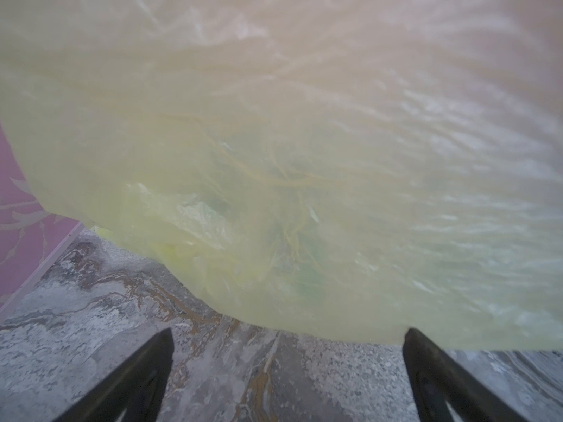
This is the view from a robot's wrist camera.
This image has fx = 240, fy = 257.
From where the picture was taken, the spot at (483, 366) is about 0.136 m away.
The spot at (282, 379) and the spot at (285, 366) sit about 0.006 m from each other.
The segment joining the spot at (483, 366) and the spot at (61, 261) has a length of 0.311 m.
